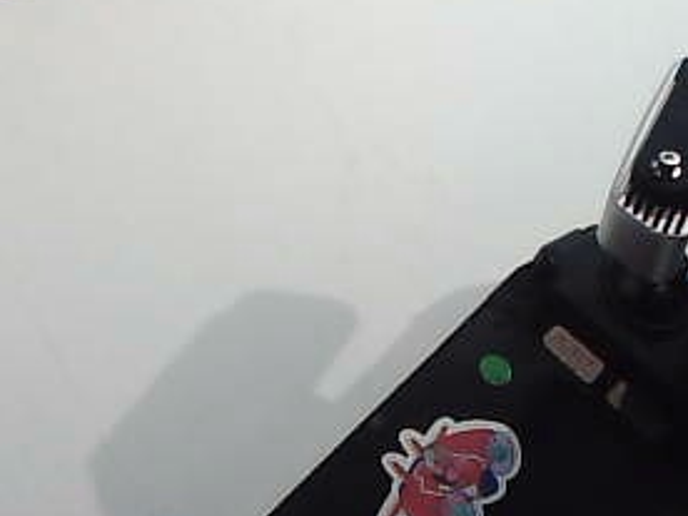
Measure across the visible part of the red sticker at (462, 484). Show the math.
Real size ~ 3.4 cm
Endpoints: (390, 476), (504, 489)
Size in the image = sqrt((504 - 390)**2 + (489 - 476)**2) = 115 px
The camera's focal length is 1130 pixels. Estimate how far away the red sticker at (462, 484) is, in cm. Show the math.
Distance = focal length * real size / size in the image = 1130 * 3.4 / 115 = 33.4 cm
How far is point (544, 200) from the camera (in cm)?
43.1
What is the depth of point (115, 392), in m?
0.352
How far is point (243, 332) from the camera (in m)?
0.372
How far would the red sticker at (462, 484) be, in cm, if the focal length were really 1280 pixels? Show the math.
Distance = focal length * real size / size in the image = 1280 * 3.4 / 115 = 37.8 cm
